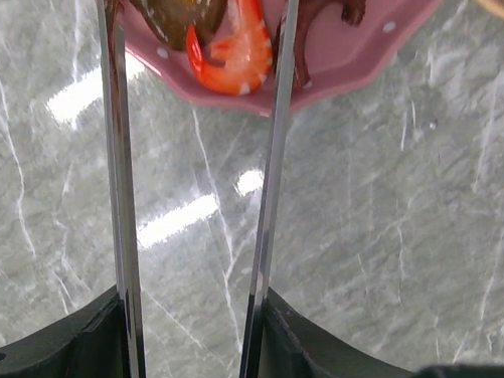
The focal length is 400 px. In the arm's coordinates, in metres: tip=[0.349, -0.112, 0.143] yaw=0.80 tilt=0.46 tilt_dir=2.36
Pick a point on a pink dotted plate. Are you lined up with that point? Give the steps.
Pink dotted plate: pixel (353, 62)
Spot straight below the gripper: (203, 187)
Gap right in the image ~ 0.085 m
Gap up in the image ~ 0.079 m
Image right, in the arm's axes = (cos(yaw), sin(yaw)) = (cos(0.80), sin(0.80)) = (0.697, 0.717)
Image up, in the arm's axes = (-sin(yaw), cos(yaw)) = (-0.717, 0.697)
Move = gap right * image right + gap up * image up = 0.085 * (0.697, 0.717) + 0.079 * (-0.717, 0.697) = (0.003, 0.116) m
Goal = tip + move = (0.349, -0.112) + (0.003, 0.116) = (0.352, 0.004) m
Distance to move = sqrt(0.003**2 + 0.116**2) = 0.116 m
Lined up (within 0.02 m)? 0.116 >= 0.02, so no
